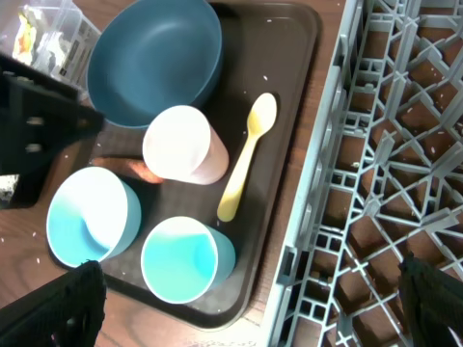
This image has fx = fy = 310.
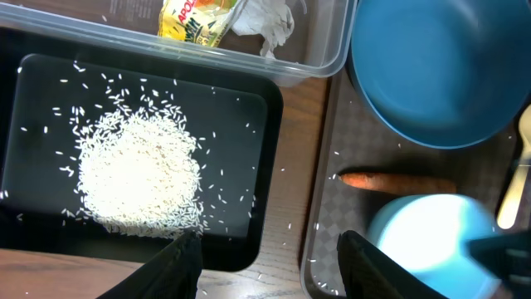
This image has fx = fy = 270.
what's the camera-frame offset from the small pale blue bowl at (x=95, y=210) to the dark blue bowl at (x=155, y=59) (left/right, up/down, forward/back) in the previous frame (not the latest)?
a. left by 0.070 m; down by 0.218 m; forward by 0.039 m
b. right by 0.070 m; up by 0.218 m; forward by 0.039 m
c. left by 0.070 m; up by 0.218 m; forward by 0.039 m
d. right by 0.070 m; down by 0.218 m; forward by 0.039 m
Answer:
b
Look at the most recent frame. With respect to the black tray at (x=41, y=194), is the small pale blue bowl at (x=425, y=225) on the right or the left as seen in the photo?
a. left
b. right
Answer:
b
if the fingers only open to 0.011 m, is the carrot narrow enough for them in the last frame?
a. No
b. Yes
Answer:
a
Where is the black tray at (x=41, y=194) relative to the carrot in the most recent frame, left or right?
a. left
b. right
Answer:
a
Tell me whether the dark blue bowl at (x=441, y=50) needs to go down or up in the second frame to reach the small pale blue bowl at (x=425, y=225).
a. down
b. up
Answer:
a
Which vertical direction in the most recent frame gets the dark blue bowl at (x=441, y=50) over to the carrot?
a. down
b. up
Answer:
a
